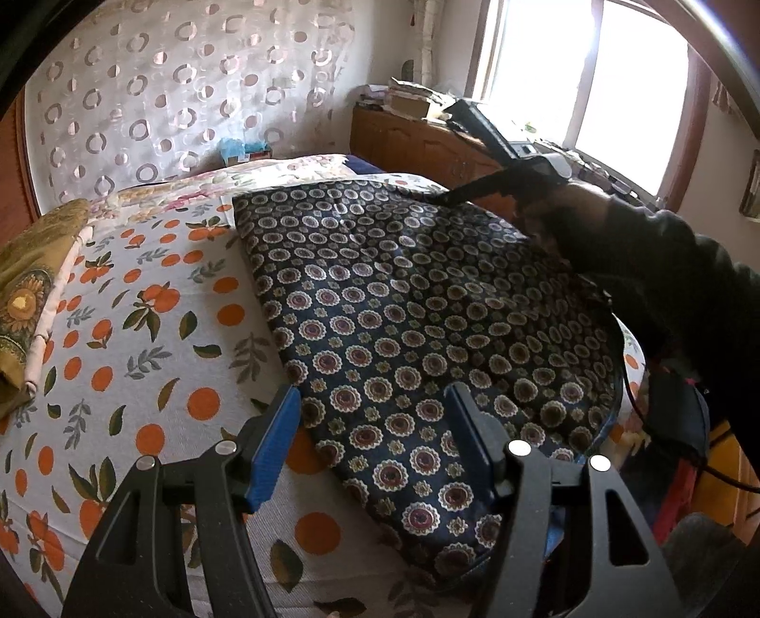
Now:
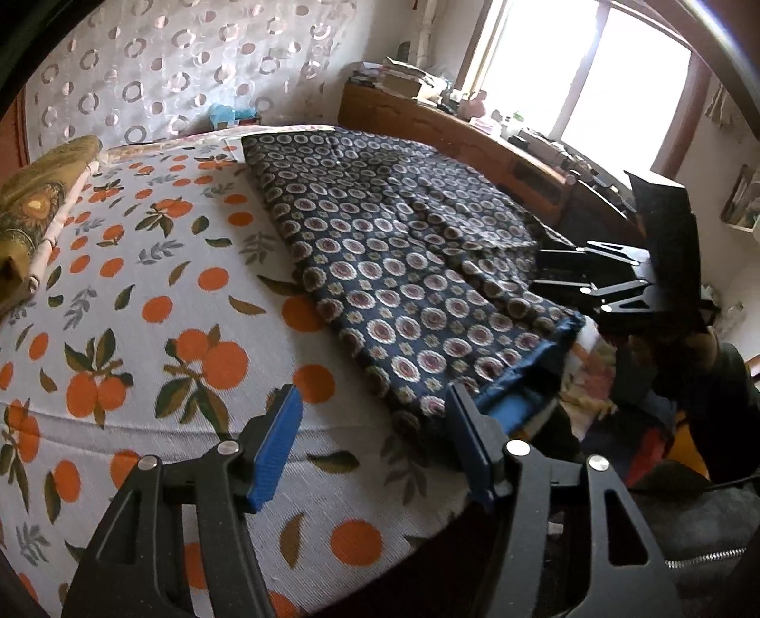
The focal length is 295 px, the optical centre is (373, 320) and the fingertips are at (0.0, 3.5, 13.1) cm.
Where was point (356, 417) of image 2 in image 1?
[362, 566]
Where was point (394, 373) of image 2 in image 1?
[404, 530]
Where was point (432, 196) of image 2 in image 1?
[451, 254]
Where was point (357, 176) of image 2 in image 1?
[364, 238]
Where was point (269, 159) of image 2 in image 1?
[259, 231]
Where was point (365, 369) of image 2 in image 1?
[372, 521]
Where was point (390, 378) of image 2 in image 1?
[400, 534]
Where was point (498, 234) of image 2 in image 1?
[527, 295]
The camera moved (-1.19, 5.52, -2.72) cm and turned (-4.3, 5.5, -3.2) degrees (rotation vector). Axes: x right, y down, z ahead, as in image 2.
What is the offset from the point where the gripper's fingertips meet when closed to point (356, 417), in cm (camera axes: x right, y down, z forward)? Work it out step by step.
In image 1: (362, 566)
Lens distortion: too large to triangulate
Estimated depth: about 12.9 cm
Right of the camera: about -0.8 cm
Down from the camera: about 4.4 cm
From the fingertips = (right, down, depth) - fingertips = (-0.8, 4.4, 12.9) - (0.0, 3.5, 13.1) = (-0.8, 0.9, -0.2) cm
Between the fingers? yes
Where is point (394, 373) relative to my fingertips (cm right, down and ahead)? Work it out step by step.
In image 1: (404, 530)
Lens distortion: too large to triangulate
Estimated depth: about 13.4 cm
Right of the camera = (x - centre x) * depth / focal length = (394 - 373) * 13.4 / 295 = 1.0 cm
Down from the camera = (y - centre y) * depth / focal length = (373 - 320) * 13.4 / 295 = 2.4 cm
From the fingertips = (right, down, depth) - fingertips = (1.0, 2.4, 13.4) - (0.0, 3.5, 13.1) = (1.0, -1.1, 0.3) cm
Between the fingers? maybe
